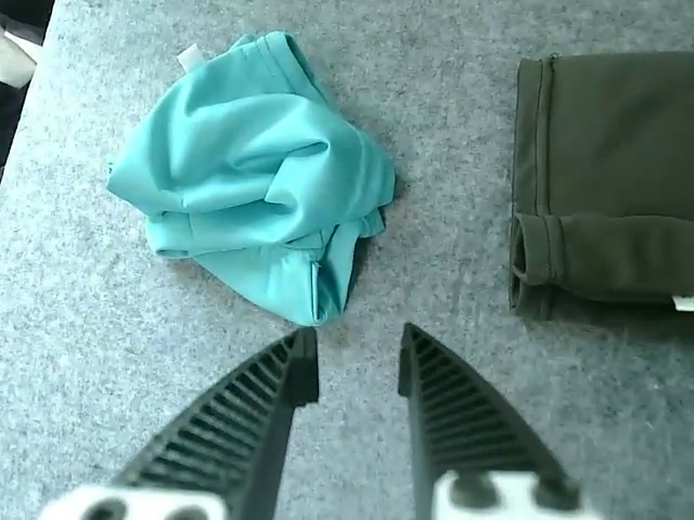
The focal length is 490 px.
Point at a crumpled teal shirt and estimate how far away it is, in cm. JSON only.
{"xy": [254, 163], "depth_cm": 28.5}
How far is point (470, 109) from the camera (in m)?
0.304
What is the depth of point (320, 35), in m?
0.342
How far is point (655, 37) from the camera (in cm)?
28.2
